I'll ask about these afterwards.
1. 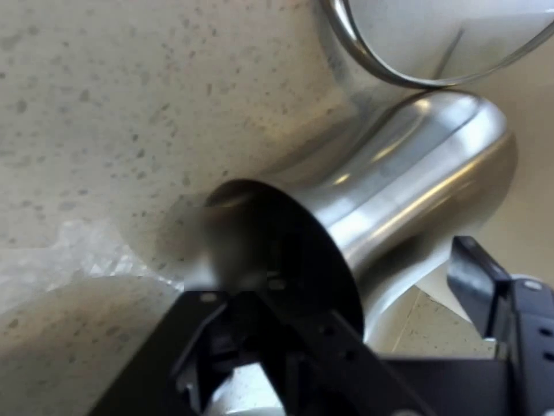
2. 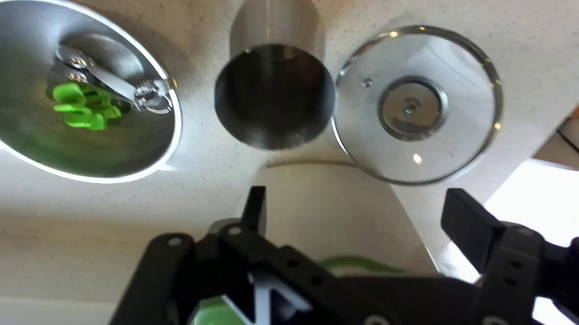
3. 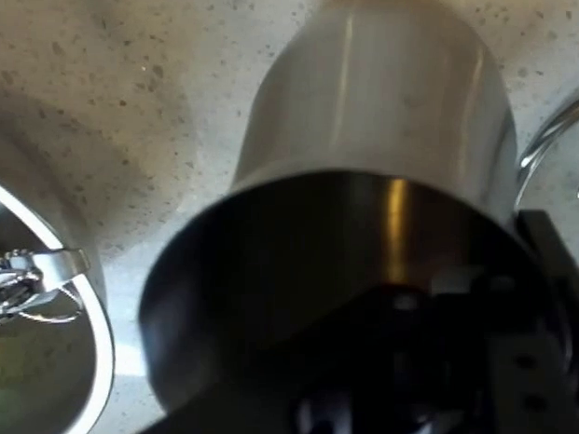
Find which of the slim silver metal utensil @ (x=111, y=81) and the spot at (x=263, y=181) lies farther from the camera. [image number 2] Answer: The spot at (x=263, y=181)
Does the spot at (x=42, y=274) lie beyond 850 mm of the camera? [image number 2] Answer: No
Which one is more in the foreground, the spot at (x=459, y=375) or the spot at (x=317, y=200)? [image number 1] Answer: The spot at (x=459, y=375)
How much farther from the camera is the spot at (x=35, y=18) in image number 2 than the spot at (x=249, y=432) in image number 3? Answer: 216 mm
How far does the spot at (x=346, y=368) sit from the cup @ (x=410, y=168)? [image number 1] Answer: 103 mm
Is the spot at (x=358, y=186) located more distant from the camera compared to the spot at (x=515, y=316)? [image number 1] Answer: Yes
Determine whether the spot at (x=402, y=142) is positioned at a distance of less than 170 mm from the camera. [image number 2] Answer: No
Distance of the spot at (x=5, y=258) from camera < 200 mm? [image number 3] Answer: No
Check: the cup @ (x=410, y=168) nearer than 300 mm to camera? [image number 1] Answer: Yes
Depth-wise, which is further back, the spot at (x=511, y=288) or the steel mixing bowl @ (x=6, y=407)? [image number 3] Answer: The steel mixing bowl @ (x=6, y=407)
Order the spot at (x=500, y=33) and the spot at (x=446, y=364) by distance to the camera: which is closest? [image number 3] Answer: The spot at (x=446, y=364)
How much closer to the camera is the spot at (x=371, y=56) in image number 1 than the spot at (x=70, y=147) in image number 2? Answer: 178 mm
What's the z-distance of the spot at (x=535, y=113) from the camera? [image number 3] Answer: 274 mm
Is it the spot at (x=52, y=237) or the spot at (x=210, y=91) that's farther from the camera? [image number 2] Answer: The spot at (x=52, y=237)
